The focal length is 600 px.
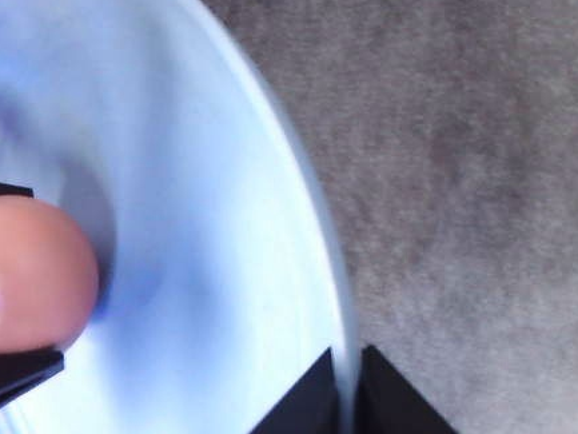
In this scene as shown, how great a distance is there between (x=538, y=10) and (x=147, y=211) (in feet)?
0.418

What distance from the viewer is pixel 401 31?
0.205 metres

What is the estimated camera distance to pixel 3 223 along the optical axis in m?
0.164

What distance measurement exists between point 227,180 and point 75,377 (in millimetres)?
97

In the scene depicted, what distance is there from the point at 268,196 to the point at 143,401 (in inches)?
3.27

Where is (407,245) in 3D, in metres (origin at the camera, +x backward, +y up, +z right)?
(-0.203, -0.010, 0.041)

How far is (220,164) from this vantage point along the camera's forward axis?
0.147 metres

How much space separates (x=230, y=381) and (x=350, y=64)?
0.403 ft

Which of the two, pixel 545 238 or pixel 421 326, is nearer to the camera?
pixel 545 238

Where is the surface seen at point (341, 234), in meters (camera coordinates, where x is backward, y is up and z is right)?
(-0.224, -0.006, 0.019)

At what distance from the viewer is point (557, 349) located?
0.550 ft

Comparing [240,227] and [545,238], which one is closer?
[240,227]

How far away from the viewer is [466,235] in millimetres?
188

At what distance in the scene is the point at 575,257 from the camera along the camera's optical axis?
0.164m

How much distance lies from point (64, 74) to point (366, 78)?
99mm

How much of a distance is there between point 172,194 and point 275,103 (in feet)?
0.234

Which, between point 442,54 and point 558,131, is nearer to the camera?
point 558,131

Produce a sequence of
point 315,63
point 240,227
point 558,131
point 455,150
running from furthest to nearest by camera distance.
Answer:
point 315,63, point 455,150, point 558,131, point 240,227

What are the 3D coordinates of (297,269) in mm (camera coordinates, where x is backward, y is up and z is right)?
(-135, -12, 2)

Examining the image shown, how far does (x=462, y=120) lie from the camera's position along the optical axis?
18.9cm

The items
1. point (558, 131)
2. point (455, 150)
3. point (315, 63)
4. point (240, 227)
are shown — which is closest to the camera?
point (240, 227)

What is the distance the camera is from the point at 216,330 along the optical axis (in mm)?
160

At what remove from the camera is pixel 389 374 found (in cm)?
10.7
